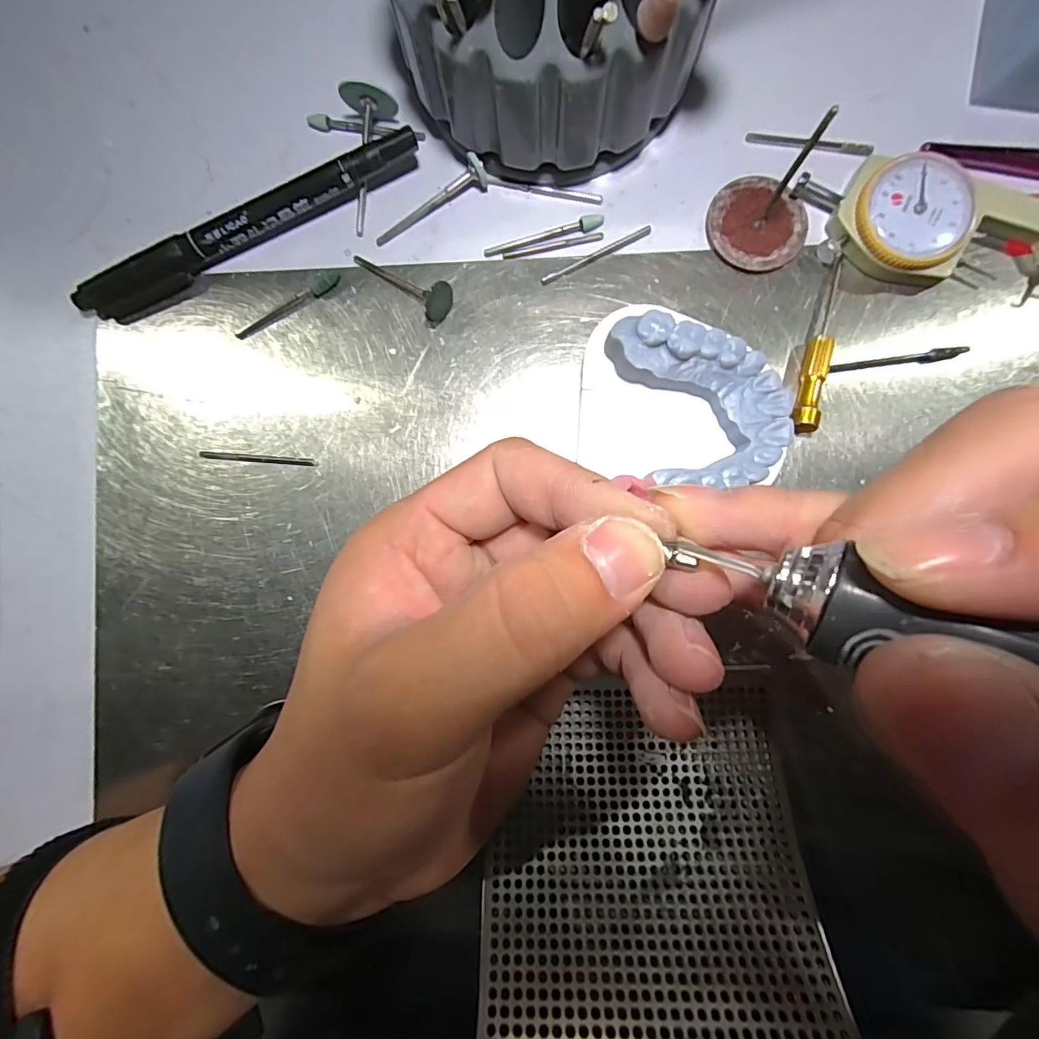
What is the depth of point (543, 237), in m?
0.177
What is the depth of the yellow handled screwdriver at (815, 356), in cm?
16.7
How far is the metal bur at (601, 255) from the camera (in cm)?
17.8
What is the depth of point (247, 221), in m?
0.172
